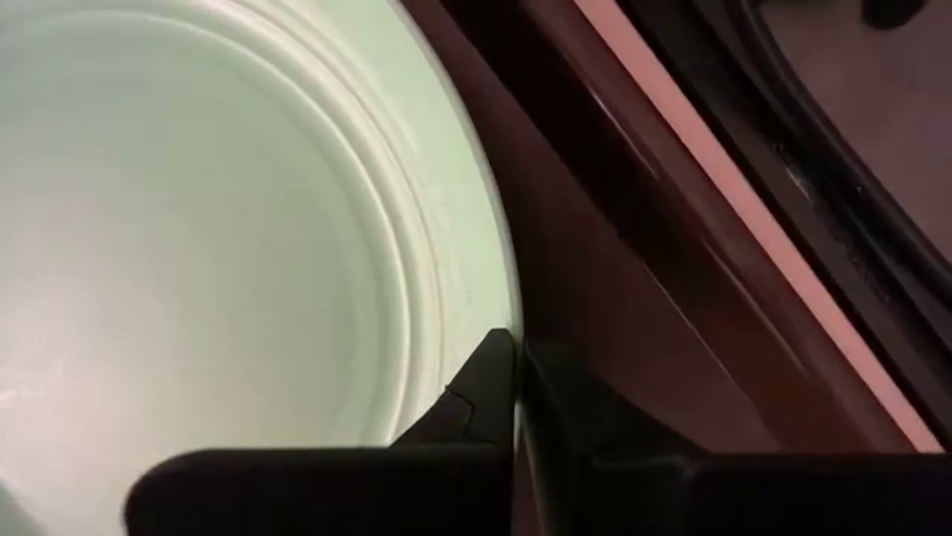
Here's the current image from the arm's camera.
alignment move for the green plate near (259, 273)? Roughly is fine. Left by 3 inches, then up by 0 inches
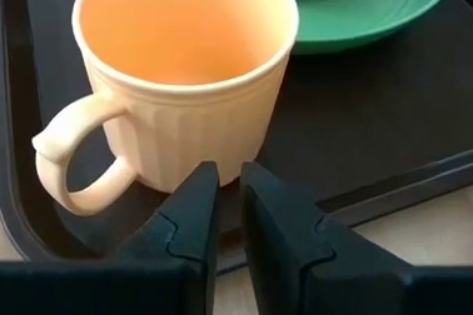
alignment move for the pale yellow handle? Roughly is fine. Left by 2 inches, then up by 0 inches
